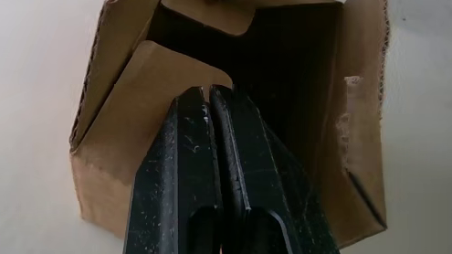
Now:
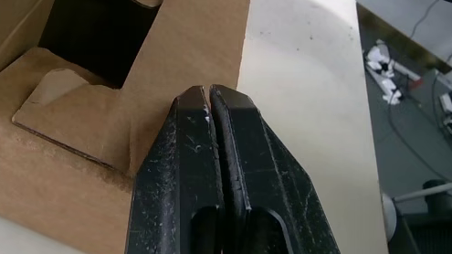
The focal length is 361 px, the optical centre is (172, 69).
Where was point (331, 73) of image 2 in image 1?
[426, 59]
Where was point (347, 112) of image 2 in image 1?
[449, 102]
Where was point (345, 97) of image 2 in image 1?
[445, 84]
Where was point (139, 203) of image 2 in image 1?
on the gripper
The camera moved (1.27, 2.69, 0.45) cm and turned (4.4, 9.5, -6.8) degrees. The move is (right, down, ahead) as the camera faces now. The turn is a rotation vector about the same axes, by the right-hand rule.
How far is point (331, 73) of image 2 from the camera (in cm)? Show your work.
In image 1: (426, 59)
Lens distortion: small
Corrected for the turn = (426, 59) rotated by (-4.4, -9.5, 6.8) degrees = (344, 111)
Parallax in y = 111 − 73 = 38 px
Pixels from centre = 111 − 69 = 42 px
Depth = (focal length × move down − pixels from centre × move ahead) ÷ parallax = (361 × 2.69 − 42 × 0.45) ÷ 38 = (971.09 − 18.9) ÷ 38 = 952.19 ÷ 38 = 25.1 cm
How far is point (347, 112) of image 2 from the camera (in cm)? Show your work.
In image 1: (449, 102)
Lens distortion: too large to triangulate
Depth ≈ 23.5 cm
